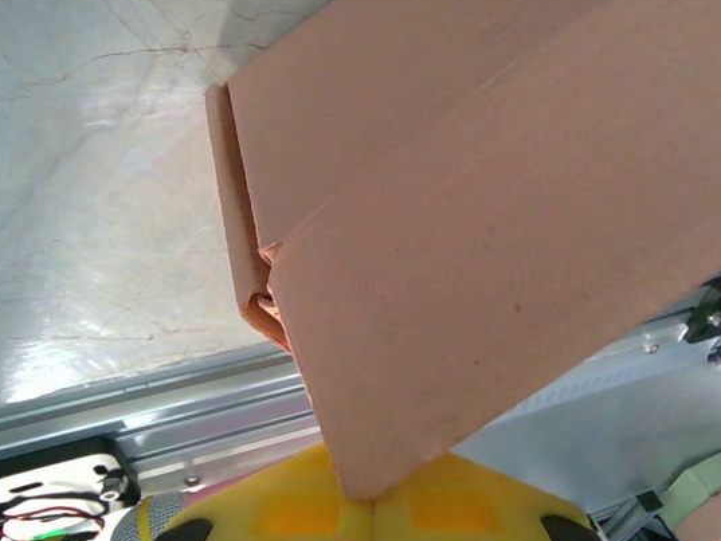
(1) Which is closer to where the photo was taken from, the point at (x=399, y=351) or the point at (x=181, y=385)?
(A) the point at (x=399, y=351)
(B) the point at (x=181, y=385)
Solution: A
(2) In this image, is the point at (x=512, y=367) over 43 mm away from the camera?
(A) No
(B) Yes
Solution: B
(3) Estimate how far from the lens the point at (x=615, y=46) is.
(A) 157 mm
(B) 88 mm
Solution: B
(4) What is the depth value of the point at (x=152, y=446)?
(A) 182 mm
(B) 110 mm
(C) 491 mm
(D) 299 mm
Solution: D
(5) I want to know how far the point at (x=399, y=351) is from the point at (x=615, y=46).
(A) 35 mm
(B) 63 mm
Solution: B
(6) How far does the point at (x=343, y=316) lie from the point of view of this shot?
(A) 47 mm
(B) 88 mm
(C) 13 mm
(D) 25 mm
Solution: B
(7) What's the depth of the point at (x=340, y=255) in this frame?
(A) 95 mm
(B) 55 mm
Solution: A
